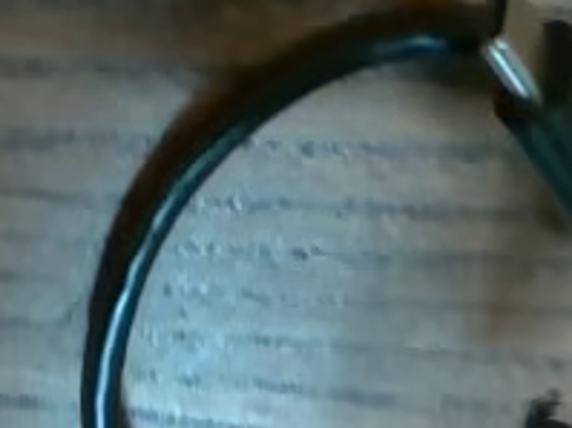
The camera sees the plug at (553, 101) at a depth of 3 inches.
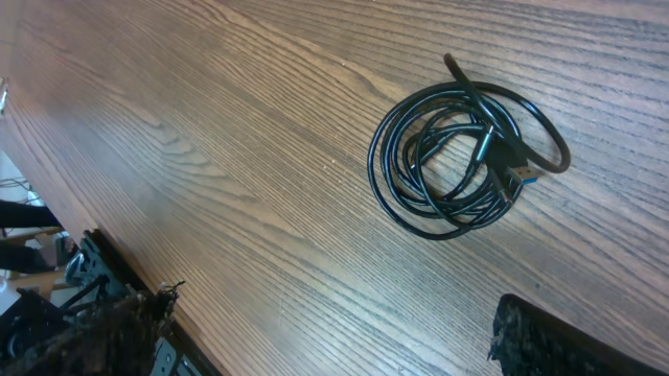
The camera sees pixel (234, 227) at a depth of 15 inches.
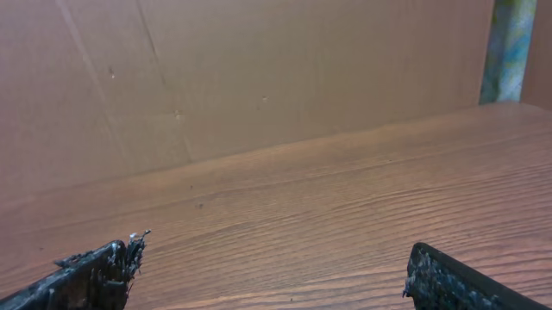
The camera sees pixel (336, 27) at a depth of 21 inches.
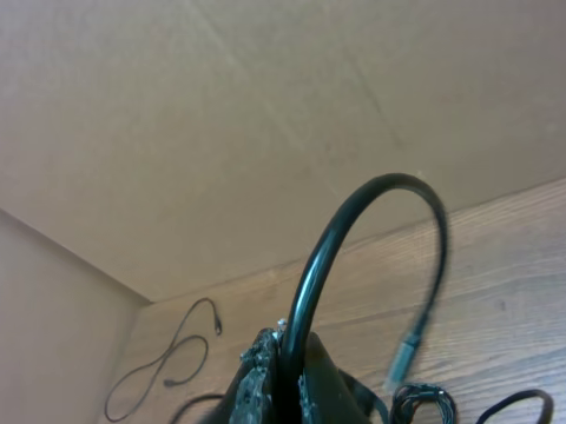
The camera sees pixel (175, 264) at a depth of 36 inches.
